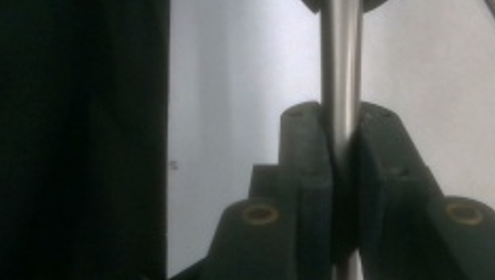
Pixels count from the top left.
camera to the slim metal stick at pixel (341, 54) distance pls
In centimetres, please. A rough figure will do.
Somewhere near 8 cm.
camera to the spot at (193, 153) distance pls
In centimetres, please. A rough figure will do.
Somewhere near 15 cm.
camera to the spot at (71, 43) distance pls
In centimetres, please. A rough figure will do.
Somewhere near 19 cm.
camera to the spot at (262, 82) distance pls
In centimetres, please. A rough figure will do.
Somewhere near 16 cm.
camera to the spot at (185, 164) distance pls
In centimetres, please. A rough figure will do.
Somewhere near 15 cm.
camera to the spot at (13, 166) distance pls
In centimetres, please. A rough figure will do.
Somewhere near 17 cm.
